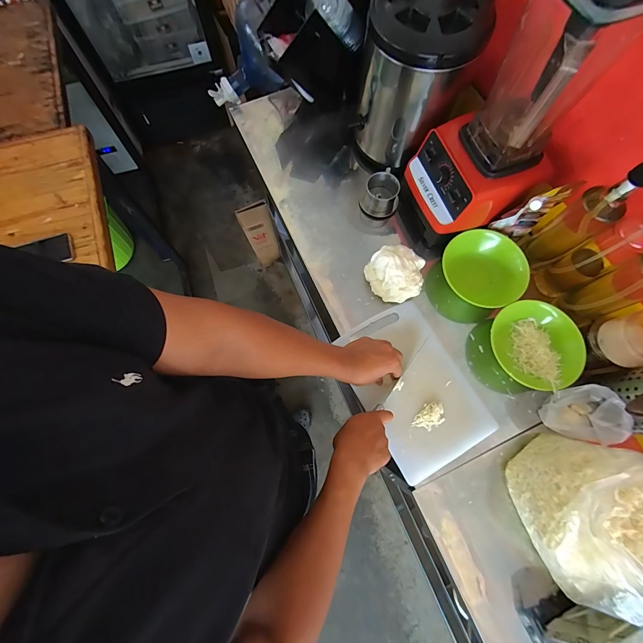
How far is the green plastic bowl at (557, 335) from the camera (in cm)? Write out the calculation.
Endpoints: (491, 345), (585, 345)
Real span ≈ 18.1 cm
Span in pixels = 585 - 491 = 94 px
Focal length ≈ 310 px
Distance from the camera = focal length * real span / span in pixels = 310 * 18.1 / 94 = 59.7 cm
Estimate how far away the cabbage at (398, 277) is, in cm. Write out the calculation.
Endpoints: (364, 275), (422, 275)
Real span ≈ 12.1 cm
Span in pixels = 422 - 364 = 58 px
Distance from the camera = focal length * real span / span in pixels = 310 * 12.1 / 58 = 64.7 cm
